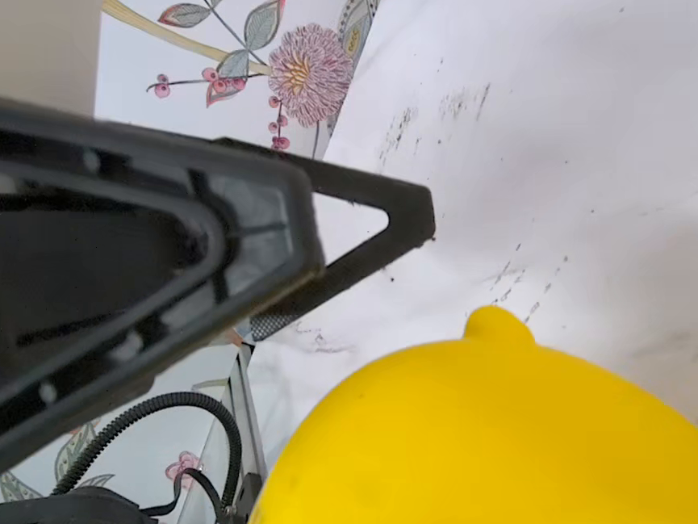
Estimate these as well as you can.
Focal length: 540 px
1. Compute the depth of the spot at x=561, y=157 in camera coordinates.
About 20.0 centimeters from the camera.
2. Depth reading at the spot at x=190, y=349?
Its depth is about 8.0 centimeters.
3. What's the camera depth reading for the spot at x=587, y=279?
Maybe 16.7 centimeters.
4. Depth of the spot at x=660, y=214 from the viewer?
14.9 centimeters from the camera.
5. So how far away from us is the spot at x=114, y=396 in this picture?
It's 8.2 centimeters away.
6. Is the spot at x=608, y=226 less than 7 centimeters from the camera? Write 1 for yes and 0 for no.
0
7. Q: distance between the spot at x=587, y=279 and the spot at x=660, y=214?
I'd say 2.9 centimeters.
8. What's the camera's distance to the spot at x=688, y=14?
The spot at x=688, y=14 sits about 16.5 centimeters away.
